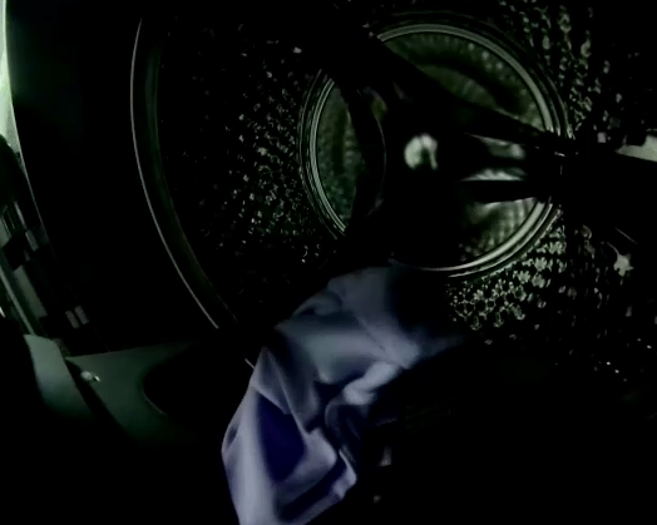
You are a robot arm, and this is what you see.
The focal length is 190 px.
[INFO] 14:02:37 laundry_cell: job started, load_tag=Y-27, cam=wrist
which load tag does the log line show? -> The load tag is Y-27.
Estimate how far from the lens the drum at pixel (245, 176) is. -> 28.1 cm
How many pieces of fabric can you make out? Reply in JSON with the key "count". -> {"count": 1}
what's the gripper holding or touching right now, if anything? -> Looks like a piece of cloth
What distance separates point (309, 241) from the camera? -> 41.4 cm
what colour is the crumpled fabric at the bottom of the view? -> It's a muted blue-purple.
